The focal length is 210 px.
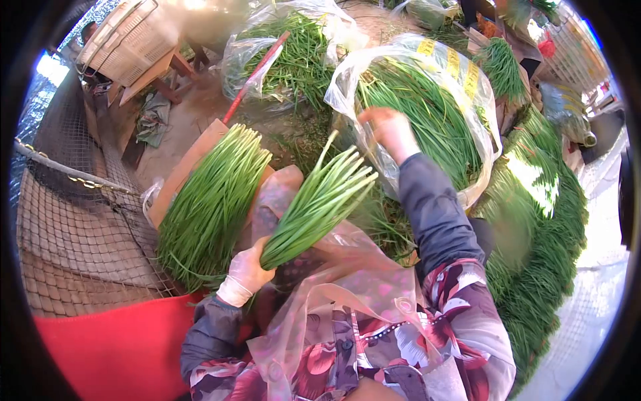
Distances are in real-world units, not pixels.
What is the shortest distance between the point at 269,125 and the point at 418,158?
2.510 feet

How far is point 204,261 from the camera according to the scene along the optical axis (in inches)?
20.18

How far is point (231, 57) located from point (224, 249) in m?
0.66

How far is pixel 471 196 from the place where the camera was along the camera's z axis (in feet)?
1.67

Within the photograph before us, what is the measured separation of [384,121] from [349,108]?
21.5cm

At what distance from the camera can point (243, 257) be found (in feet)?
1.08

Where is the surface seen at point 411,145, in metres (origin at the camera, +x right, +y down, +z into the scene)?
(0.154, -0.094, 0.323)

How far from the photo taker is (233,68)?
569mm

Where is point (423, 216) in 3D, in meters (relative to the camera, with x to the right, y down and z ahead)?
(0.156, 0.026, 0.290)

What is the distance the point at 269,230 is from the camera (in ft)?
1.36

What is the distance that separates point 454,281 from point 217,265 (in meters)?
0.58

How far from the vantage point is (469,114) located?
0.52 meters

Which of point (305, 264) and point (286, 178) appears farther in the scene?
point (286, 178)

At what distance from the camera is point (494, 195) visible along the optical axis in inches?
25.20

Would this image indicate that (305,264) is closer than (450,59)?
Yes

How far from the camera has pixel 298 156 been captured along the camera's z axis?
33.28 inches

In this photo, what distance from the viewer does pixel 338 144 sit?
2.376 ft

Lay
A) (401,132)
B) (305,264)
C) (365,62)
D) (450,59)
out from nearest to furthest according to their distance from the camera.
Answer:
1. (401,132)
2. (305,264)
3. (365,62)
4. (450,59)

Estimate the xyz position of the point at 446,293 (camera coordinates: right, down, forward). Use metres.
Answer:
(0.165, 0.125, 0.216)

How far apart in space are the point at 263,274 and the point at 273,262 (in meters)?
0.03

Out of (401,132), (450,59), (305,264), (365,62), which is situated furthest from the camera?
(450,59)

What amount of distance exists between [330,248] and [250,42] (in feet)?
2.39

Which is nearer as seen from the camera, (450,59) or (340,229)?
(340,229)
